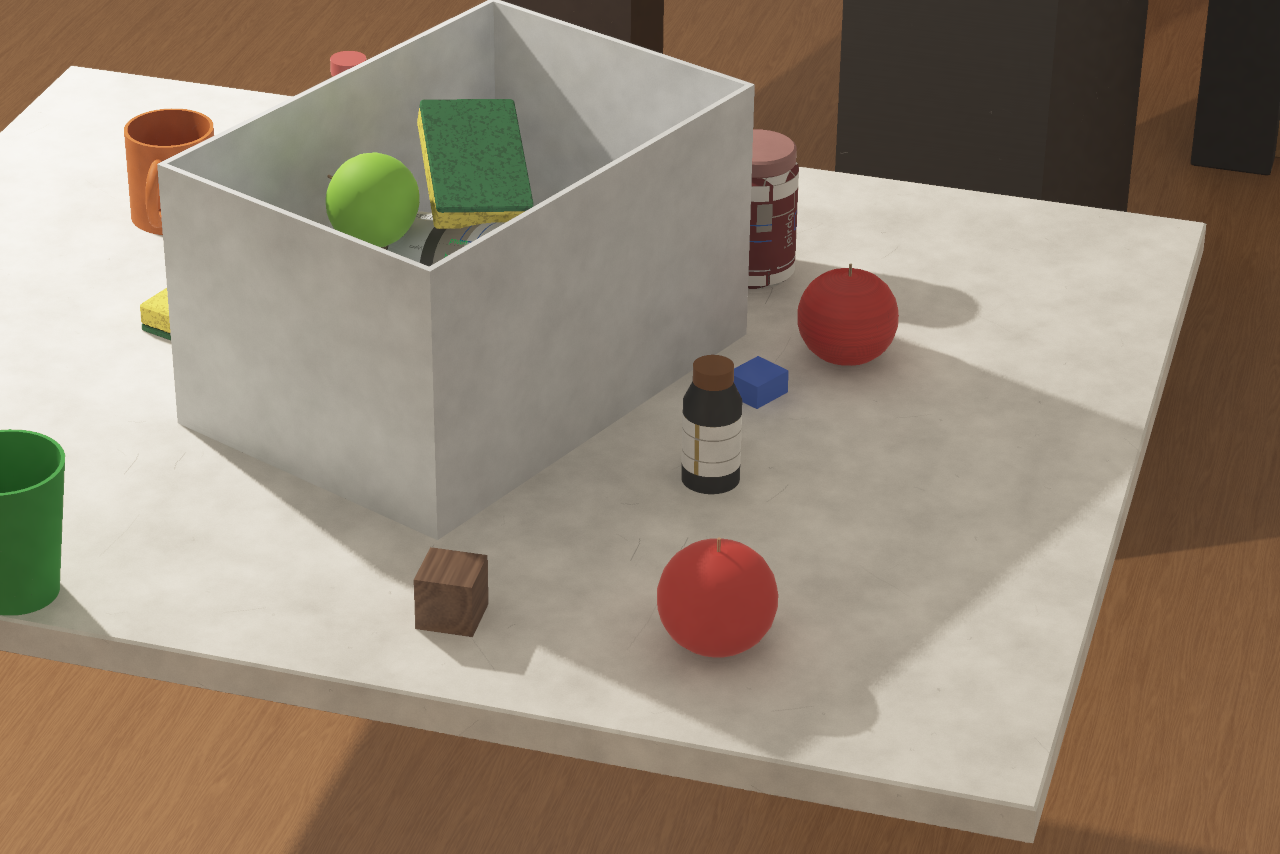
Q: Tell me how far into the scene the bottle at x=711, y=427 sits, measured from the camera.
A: Around 2.27 m
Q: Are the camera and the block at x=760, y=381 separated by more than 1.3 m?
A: Yep
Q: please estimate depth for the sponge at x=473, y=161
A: Around 2.35 m
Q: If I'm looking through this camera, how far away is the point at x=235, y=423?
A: Around 2.33 m
